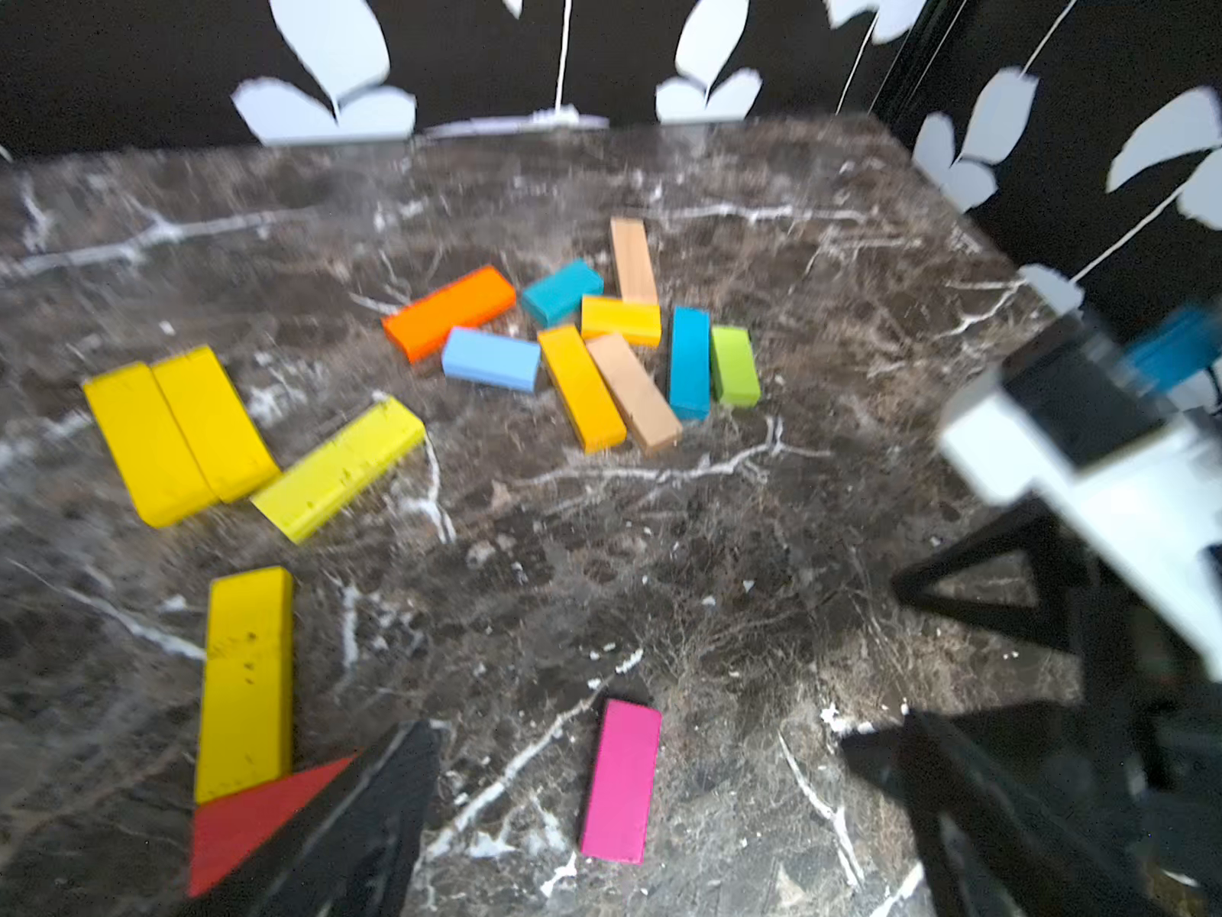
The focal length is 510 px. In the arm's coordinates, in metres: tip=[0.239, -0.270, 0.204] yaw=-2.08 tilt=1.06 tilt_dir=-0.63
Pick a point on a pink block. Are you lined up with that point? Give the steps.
Pink block: at (620, 781)
Where the gripper would land if it went straight down: (573, 779)
Offset right in the picture ≈ 0.021 m
Offset up in the picture ≈ -0.001 m
Picture right, in the arm's axes = (cos(yaw), sin(yaw)) = (cos(-2.08), sin(-2.08)) = (-0.487, -0.873)
Picture up, in the arm's axes = (-sin(yaw), cos(yaw)) = (0.873, -0.487)
Move = offset right · picture right + offset up · picture up = 0.021 · (-0.487, -0.873) + (-0.001) · (0.873, -0.487) = (-0.011, -0.018) m
New position = tip + move = (0.239, -0.270) + (-0.011, -0.018) = (0.228, -0.288) m
Distance to move = √((-0.011)² + (-0.018)²) = 0.021 m
Lined up (within 0.02 m)? 0.021 ≥ 0.02, so no
